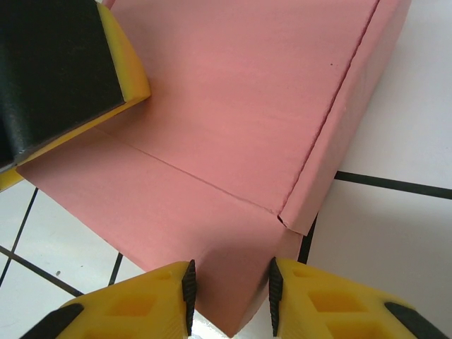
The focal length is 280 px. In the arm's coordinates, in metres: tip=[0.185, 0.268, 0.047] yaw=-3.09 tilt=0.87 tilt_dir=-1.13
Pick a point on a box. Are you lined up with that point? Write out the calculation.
Box: pixel (232, 113)
Where the gripper would land if lowered straight down: (231, 275)
Error right in the picture: about 0.004 m
Error up in the picture: about 0.059 m
Picture right, in the arm's axes = (cos(yaw), sin(yaw)) = (cos(-3.09), sin(-3.09)) = (-0.999, -0.052)
Picture up, in the arm's axes = (-sin(yaw), cos(yaw)) = (0.052, -0.999)
Move = error right * picture right + error up * picture up = 0.004 * (-0.999, -0.052) + 0.059 * (0.052, -0.999) = (-0.001, -0.059) m
Goal = tip + move = (0.185, 0.268) + (-0.001, -0.059) = (0.184, 0.209) m
Distance to move = sqrt((-0.001)^2 + (-0.059)^2) = 0.059 m
Lined up (within 0.02 m)? 0.059 >= 0.02, so no
